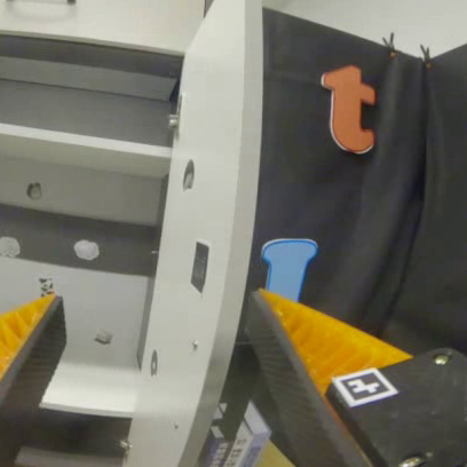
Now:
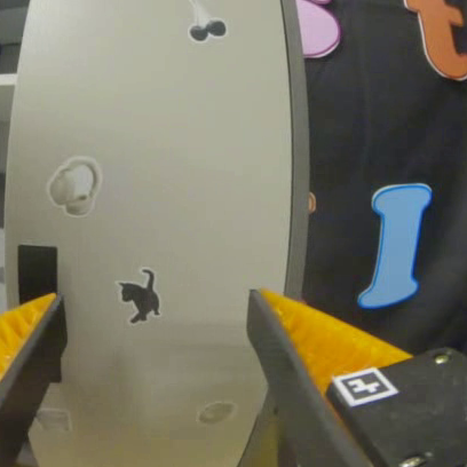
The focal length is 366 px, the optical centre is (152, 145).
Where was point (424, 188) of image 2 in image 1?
[311, 243]
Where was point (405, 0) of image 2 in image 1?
[323, 78]
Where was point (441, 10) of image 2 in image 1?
[355, 89]
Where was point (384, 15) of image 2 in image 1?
[299, 90]
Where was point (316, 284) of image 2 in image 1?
hidden
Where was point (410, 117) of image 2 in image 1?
[306, 180]
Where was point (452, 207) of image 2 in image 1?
[336, 262]
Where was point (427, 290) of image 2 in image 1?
hidden
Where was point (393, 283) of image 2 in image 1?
hidden
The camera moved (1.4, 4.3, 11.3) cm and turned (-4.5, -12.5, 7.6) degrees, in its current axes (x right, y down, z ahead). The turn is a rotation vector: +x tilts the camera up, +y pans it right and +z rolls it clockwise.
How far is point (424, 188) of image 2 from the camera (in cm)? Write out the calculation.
Match in image 1: (311, 243)
Lens distortion: too large to triangulate
Estimated depth ~ 66.0 cm
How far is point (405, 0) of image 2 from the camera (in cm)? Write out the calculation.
Match in image 1: (323, 78)
Lens distortion: too large to triangulate
Estimated depth ~ 67.1 cm
